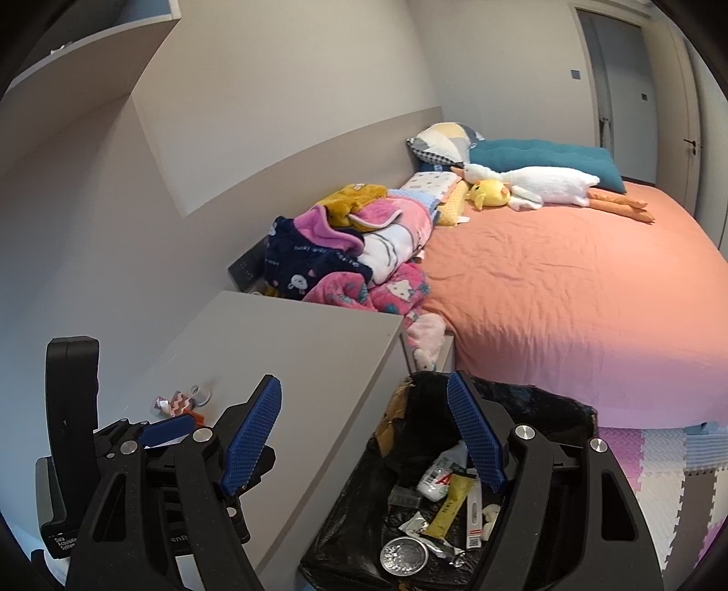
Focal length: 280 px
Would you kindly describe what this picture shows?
The picture shows a bedroom with a bed holding plush toys and a heap of colourful fabrics, a plain grey surface beside it, and a bin lined with a black bag behind the gripper's jaws.
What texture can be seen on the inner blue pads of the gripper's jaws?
The blue pads have a ridged texture.
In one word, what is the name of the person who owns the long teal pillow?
Unknown
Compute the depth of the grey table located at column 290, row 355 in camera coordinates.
41.7 cm from the camera.
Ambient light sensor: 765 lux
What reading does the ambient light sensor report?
The ambient light sensor reports 765 lux.
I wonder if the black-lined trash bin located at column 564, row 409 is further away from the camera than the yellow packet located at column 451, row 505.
no
